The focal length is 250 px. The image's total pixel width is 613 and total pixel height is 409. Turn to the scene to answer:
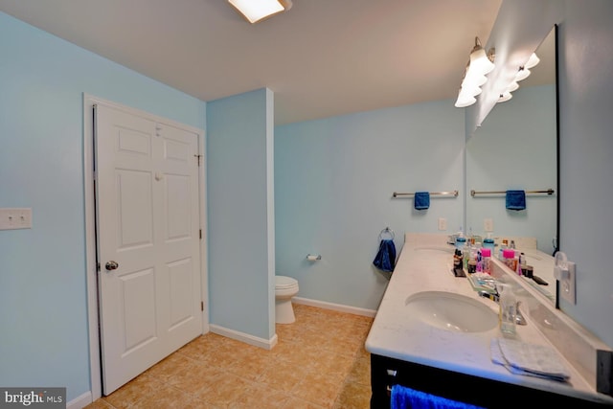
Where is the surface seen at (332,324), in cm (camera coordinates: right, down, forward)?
(28, 126, 262)

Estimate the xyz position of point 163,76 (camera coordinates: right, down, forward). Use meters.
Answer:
(-1.13, -1.01, 1.96)

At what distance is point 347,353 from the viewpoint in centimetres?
210

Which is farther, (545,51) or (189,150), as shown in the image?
(189,150)

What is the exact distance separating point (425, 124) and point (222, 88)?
1.99 m

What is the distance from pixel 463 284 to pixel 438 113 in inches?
71.8

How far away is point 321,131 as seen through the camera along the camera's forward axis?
2994 mm

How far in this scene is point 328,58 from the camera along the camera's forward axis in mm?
1733

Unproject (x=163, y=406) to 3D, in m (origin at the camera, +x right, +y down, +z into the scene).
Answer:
(-0.91, 1.28, 1.58)

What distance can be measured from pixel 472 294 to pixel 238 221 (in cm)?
185

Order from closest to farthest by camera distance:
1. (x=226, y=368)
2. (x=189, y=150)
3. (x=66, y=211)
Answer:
(x=66, y=211), (x=226, y=368), (x=189, y=150)

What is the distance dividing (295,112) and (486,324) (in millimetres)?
2481

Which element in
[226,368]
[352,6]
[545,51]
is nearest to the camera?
[545,51]

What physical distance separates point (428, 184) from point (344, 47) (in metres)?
1.59

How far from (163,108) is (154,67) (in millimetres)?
341

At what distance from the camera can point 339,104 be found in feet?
8.43

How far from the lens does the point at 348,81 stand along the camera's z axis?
208 centimetres

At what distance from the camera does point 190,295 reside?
90.9 inches

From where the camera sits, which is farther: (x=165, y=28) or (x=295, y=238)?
(x=295, y=238)

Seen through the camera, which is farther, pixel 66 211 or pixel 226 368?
pixel 226 368

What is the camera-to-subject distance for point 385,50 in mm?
1636

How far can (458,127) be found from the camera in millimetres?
2418

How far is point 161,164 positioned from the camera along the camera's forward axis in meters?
2.05
